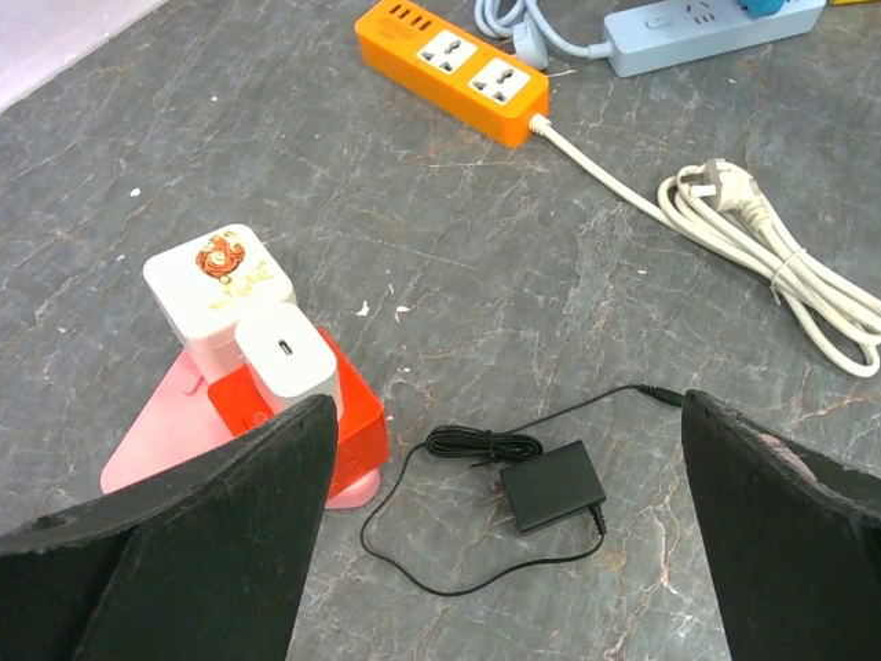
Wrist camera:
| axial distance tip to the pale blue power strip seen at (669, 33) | 14.8 inches. |
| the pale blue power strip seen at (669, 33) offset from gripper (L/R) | 4.8 inches to the right. |
